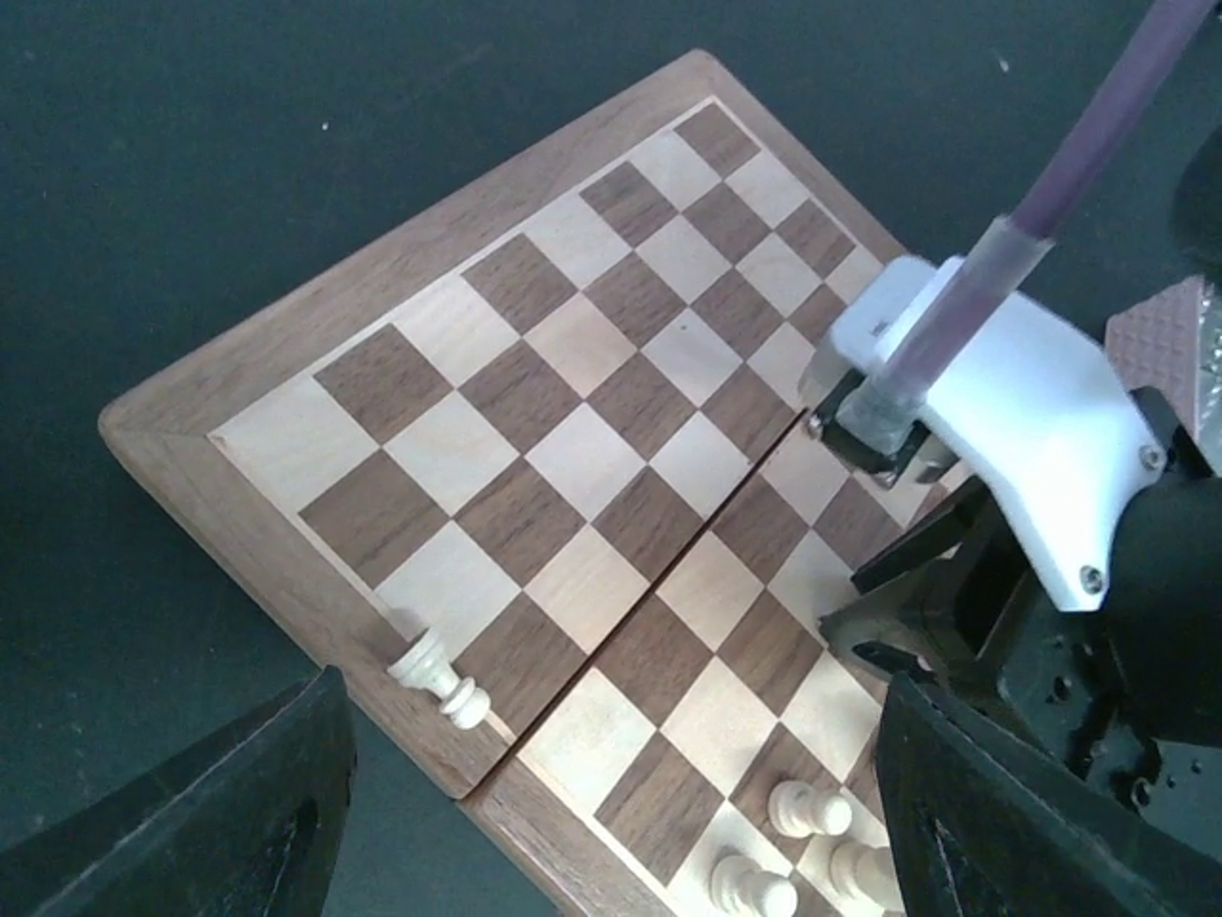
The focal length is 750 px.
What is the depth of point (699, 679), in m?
0.233
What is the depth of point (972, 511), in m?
0.207
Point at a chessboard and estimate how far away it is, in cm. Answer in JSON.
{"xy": [472, 438], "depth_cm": 23.3}
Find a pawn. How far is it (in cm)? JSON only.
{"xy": [422, 669], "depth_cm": 19.6}
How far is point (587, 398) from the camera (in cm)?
25.3
